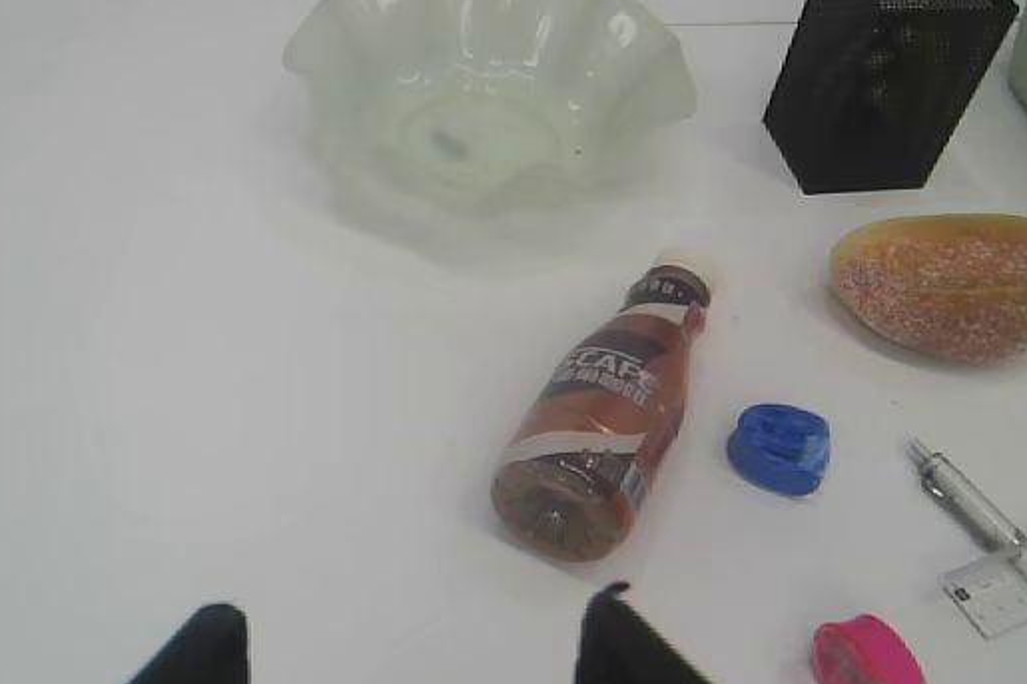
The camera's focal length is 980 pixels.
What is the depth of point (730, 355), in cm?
47.7
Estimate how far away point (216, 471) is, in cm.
42.7
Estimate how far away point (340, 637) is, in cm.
38.1
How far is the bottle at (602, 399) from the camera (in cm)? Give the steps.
Actual span ~ 5.5 cm
Edges: (554, 375), (676, 436)
Span in the image = sqrt((676 - 554)**2 + (436 - 375)**2) = 136 px
Distance = focal length * actual span / span in the image = 980 * 5.5 / 136 = 39.6 cm
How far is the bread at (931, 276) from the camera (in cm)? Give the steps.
Actual span ~ 6.4 cm
Edges: (931, 216), (931, 353)
Span in the image = 353 - 216 = 137 px
Distance = focal length * actual span / span in the image = 980 * 6.4 / 137 = 45.8 cm
